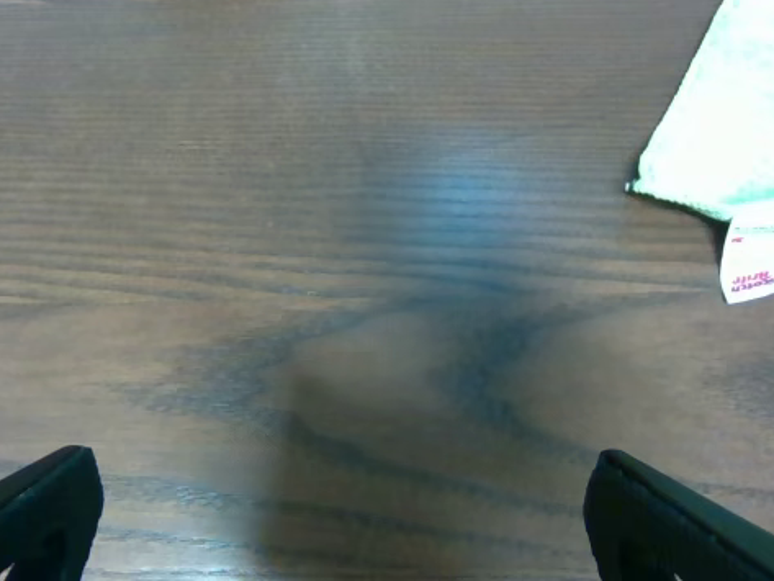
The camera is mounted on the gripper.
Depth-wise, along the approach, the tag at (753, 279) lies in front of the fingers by 119 millimeters.
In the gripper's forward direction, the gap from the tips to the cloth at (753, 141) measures 168 millimeters.
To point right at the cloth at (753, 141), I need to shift 185 millimeters to the right and 28 millimeters up.
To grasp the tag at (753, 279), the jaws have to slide right.
